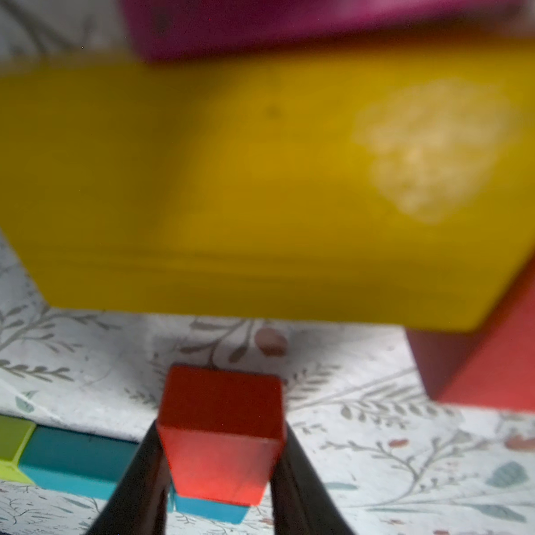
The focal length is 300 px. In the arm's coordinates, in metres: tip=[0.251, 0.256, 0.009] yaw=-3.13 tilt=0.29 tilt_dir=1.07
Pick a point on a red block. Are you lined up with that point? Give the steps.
Red block: pixel (220, 416)
Going straight down, the gripper lands at: (226, 432)
Error right in the image ≈ 0.000 m
Error up in the image ≈ 0.029 m
Image right, in the arm's axes = (cos(yaw), sin(yaw)) = (cos(-3.13), sin(-3.13)) = (-1.000, -0.012)
Image up, in the arm's axes = (-sin(yaw), cos(yaw)) = (0.012, -1.000)
Move = error right * image right + error up * image up = 0.000 * (-1.000, -0.012) + 0.029 * (0.012, -1.000) = (0.000, -0.029) m
Goal = tip + move = (0.251, 0.256) + (0.000, -0.029) = (0.251, 0.227) m
Distance to move = sqrt(0.000^2 + (-0.029)^2) = 0.029 m
Lined up (within 0.02 m)? 0.029 >= 0.02, so no
